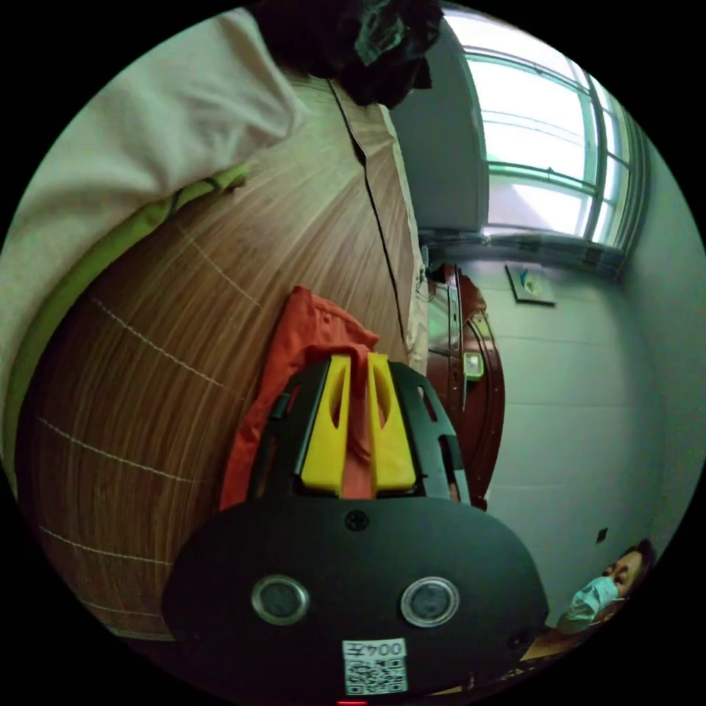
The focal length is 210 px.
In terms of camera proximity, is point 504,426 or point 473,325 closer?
point 504,426

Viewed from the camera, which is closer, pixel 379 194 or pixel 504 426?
pixel 379 194

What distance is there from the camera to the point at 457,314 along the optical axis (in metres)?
1.93

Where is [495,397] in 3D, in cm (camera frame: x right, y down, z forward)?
(120.7, 32.3, 152.8)

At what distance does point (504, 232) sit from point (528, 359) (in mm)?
1827

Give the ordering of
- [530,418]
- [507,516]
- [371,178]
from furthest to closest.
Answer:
[530,418] > [507,516] > [371,178]

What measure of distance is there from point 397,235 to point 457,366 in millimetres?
1150

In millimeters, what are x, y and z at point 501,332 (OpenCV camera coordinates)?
(1612, -297, 1930)

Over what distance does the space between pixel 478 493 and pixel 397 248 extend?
5.535 feet

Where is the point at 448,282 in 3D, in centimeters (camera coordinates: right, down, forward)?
(109.3, -89.8, 217.5)

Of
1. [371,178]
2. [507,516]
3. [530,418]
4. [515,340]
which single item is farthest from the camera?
[515,340]

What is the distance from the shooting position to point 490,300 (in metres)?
2.19

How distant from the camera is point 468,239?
2.37m

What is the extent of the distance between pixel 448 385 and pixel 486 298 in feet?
4.91

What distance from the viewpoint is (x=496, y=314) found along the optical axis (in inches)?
81.50

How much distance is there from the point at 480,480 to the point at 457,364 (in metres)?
0.95

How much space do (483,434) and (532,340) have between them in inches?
48.58

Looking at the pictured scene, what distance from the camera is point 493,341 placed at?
1.80 m

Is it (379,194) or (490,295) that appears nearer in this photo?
(379,194)

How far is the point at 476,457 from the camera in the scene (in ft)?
4.33

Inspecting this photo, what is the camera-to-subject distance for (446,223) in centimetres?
228.3

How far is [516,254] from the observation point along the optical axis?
2.22 m

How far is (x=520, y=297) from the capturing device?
2007mm
